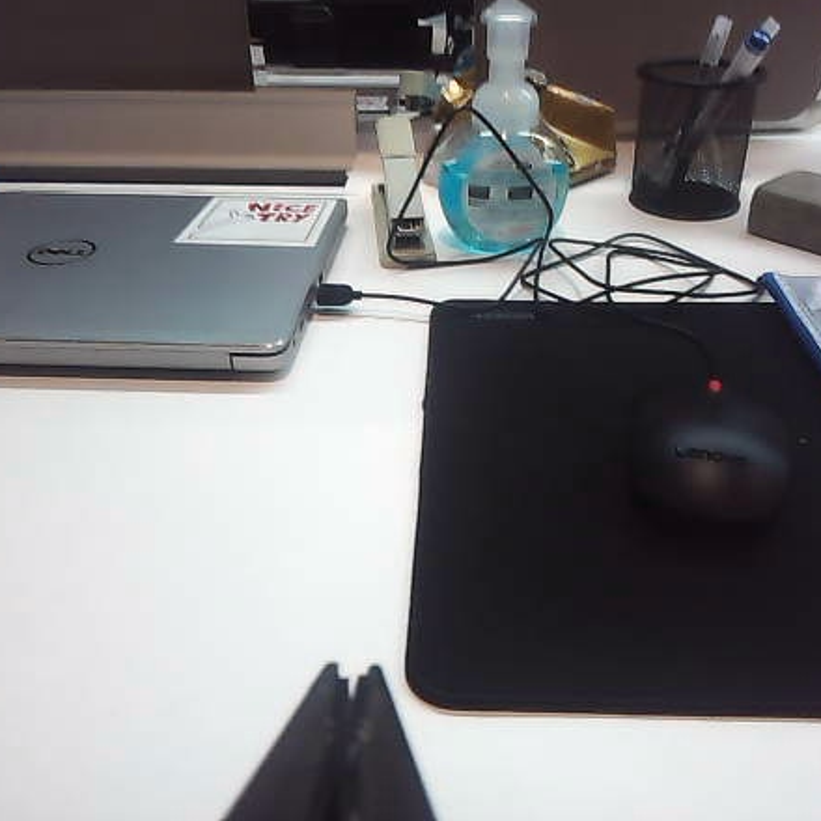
- To avoid crossing, the arm entering from the image's right edge should take which object, the dark mouse at column 708, row 448 or the blue soap bottle at column 491, row 206?
(1) the dark mouse (2) the blue soap bottle
- 1
- Viewing this image upside down (turned, not mirrored), which side of the dark mouse at column 708, row 448 is the blue soap bottle at column 491, row 206 on, left or right?
(1) left (2) right
- 2
- In top-left-origin pixel coordinates, would checking whether the y of the dark mouse at column 708, row 448 exceeds the y of the blue soap bottle at column 491, row 206 return true?
(1) no (2) yes
- 2
- Does the dark mouse at column 708, row 448 fail to be nearer the lens than the blue soap bottle at column 491, row 206?
(1) yes (2) no
- 2
